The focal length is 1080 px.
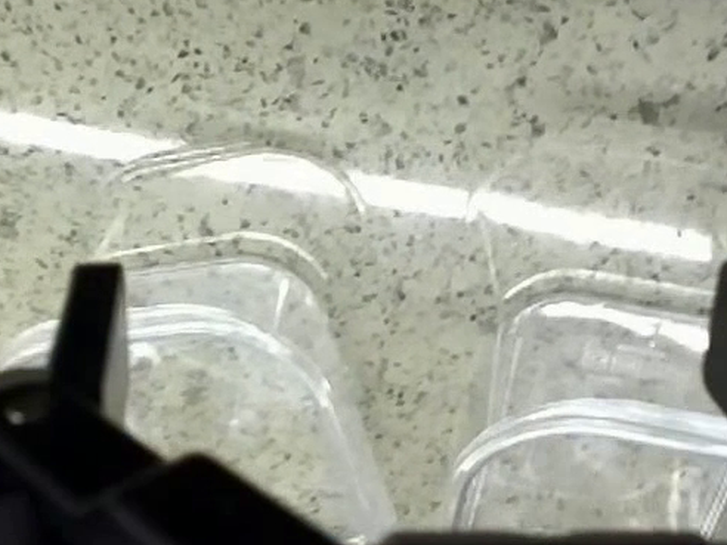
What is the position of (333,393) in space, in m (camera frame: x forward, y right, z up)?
(0.436, -0.013, -0.048)

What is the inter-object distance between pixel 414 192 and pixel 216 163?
70mm

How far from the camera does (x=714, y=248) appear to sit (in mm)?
378

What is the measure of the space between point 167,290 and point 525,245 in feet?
0.44

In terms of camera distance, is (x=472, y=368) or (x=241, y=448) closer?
(x=472, y=368)

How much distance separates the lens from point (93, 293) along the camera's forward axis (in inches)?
5.53

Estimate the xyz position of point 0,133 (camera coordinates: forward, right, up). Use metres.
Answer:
(0.382, -0.133, 0.051)

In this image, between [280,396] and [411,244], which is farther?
[280,396]

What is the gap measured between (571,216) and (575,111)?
0.04 meters

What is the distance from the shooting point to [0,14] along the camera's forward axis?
353mm

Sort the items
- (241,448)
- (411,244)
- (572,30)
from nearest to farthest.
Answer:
1. (572,30)
2. (411,244)
3. (241,448)

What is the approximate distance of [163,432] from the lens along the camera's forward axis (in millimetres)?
461

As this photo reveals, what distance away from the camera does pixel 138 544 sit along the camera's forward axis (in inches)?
3.50

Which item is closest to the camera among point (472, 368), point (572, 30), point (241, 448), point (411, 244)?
point (572, 30)

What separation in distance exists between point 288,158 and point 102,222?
0.08m

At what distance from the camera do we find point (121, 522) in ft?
0.30

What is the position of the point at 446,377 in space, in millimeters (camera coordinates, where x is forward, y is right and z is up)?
(425, 31, -40)

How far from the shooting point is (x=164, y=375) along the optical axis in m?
0.44

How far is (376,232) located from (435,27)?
81 millimetres

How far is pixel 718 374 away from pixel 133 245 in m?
0.28

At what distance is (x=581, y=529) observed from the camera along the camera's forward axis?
1.509ft

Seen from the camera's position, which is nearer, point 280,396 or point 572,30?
point 572,30

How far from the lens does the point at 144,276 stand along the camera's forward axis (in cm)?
41.3
